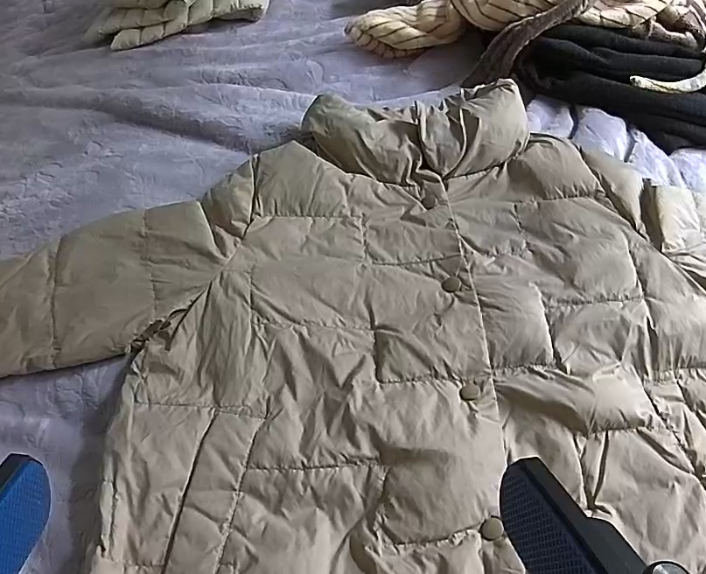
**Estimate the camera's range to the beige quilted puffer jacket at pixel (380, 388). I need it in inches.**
19 in

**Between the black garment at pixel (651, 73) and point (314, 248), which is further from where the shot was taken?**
The black garment at pixel (651, 73)

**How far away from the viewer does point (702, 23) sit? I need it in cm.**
77 cm

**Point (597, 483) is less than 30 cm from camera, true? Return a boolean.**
False

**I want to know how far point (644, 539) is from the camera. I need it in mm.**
380 mm

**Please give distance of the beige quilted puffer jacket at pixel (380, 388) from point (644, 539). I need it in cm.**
28 cm

